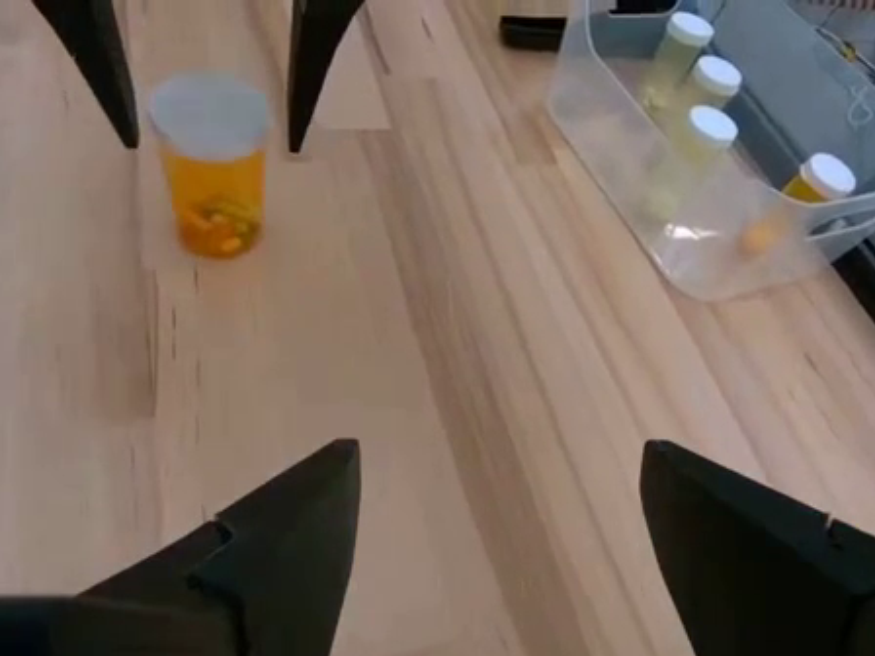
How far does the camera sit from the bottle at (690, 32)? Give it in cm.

37.1

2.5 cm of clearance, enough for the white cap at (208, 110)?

Nope.

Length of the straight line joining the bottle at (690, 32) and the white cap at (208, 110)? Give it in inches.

11.2

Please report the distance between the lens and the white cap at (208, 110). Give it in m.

0.242

